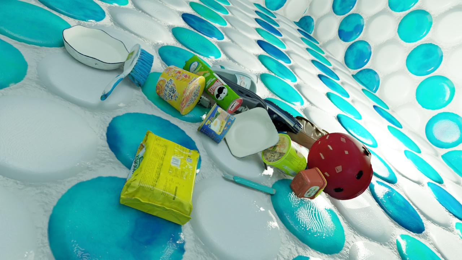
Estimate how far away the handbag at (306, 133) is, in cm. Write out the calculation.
Edges: (296, 116), (325, 134)
True size across the line of sight ≈ 13.9 cm
Size in the image = √((325 − 296)² + (134 − 116)²) = 34 px
Focal length ≈ 330 px
Distance = focal length × true size ÷ size in the image = 330 × 13.9 ÷ 34 = 134.9 cm
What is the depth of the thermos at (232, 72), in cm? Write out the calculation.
Edges: (211, 66), (257, 78)
True size across the line of sight ≈ 20.6 cm
Size in the image = √((257 − 211)² + (78 − 66)²) = 48 px
Distance = focal length × true size ÷ size in the image = 330 × 20.6 ÷ 48 = 141.6 cm
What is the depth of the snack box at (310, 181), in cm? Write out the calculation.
Edges: (290, 183), (326, 183)
True size across the line of sight ≈ 11.5 cm
Size in the image = 326 − 290 = 36 px
Distance = focal length × true size ÷ size in the image = 330 × 11.5 ÷ 36 = 105.4 cm
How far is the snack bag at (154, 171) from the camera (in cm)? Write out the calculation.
Edges: (178, 144), (152, 215)
True size across the line of sight ≈ 17.7 cm
Size in the image = √((178 − 152)² + (215 − 144)²) = 76 px
Distance = focal length × true size ÷ size in the image = 330 × 17.7 ÷ 76 = 76.9 cm
